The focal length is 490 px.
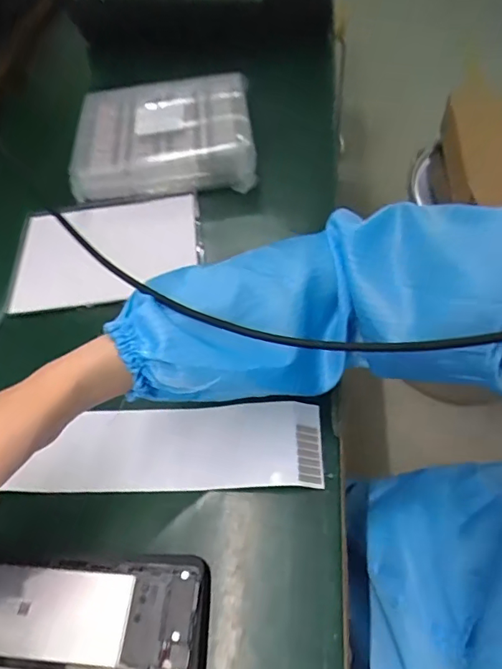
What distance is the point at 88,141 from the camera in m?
0.611

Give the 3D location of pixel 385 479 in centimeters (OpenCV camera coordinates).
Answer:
(16.1, 17.4, 58.5)

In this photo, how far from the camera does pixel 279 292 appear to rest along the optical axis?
341 mm

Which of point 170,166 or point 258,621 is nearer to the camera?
point 258,621

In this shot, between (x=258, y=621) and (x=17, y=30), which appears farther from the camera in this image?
(x=17, y=30)

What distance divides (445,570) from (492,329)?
28.7 cm

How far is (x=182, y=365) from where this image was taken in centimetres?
31.0

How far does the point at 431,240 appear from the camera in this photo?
31.1cm

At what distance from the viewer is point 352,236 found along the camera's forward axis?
33.7cm

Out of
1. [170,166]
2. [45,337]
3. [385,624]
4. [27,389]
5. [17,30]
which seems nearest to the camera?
[27,389]

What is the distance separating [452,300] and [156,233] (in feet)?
1.385

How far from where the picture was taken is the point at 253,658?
326 millimetres

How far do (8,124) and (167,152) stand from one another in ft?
1.849

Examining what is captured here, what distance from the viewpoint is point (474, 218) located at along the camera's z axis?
308mm

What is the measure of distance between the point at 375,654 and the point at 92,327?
408 millimetres

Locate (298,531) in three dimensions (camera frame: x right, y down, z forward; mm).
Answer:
(35, 147, 366)

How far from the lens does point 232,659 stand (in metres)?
0.327

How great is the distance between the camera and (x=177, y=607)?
321 mm

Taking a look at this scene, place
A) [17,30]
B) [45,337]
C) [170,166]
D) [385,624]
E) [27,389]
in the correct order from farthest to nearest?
[17,30] → [170,166] → [45,337] → [385,624] → [27,389]

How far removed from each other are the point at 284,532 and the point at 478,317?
0.208 metres

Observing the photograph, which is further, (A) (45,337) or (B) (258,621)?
(A) (45,337)

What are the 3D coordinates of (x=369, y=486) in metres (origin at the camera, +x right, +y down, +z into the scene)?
(0.141, 0.182, 0.584)

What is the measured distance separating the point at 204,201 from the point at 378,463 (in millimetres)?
392
